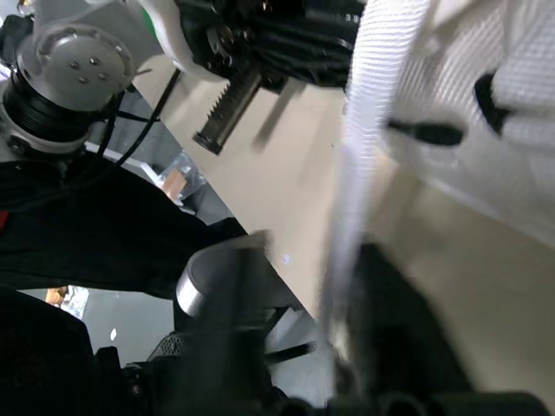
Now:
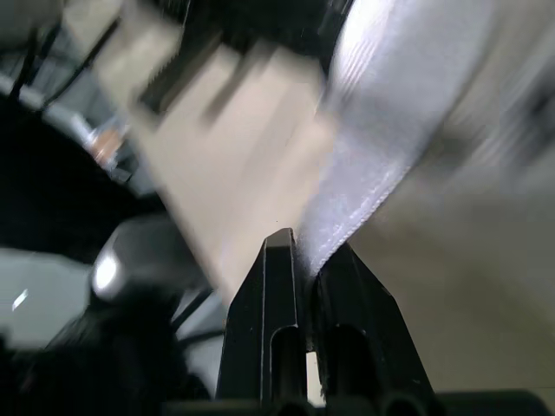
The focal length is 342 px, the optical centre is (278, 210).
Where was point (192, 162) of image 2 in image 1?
[251, 185]
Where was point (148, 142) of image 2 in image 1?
[212, 176]
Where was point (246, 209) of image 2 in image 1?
[301, 217]
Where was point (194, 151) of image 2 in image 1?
[251, 175]
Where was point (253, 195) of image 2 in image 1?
[306, 205]
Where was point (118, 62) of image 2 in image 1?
[180, 112]
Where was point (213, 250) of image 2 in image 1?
[277, 257]
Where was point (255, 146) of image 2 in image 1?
[302, 163]
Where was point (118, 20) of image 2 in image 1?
[176, 77]
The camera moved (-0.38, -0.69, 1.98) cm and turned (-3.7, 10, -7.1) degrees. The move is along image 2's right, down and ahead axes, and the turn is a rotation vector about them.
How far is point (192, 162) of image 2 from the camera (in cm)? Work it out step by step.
Same point in image 1: (251, 185)
Lens distortion: small
Without the rotation = (251, 185) rotated by (3.7, -10, 7.1) degrees = (194, 155)
Shift in y = 155 − 162 = -7 px, too small to triangulate
Depth by eye ≈ 16.7 cm
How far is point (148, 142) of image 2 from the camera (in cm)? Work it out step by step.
Same point in image 1: (212, 176)
Lens distortion: small
Without the rotation = (212, 176) rotated by (3.7, -10, 7.1) degrees = (153, 139)
Shift in x = 153 − 148 = 5 px, too small to triangulate
Depth by eye ≈ 19.2 cm
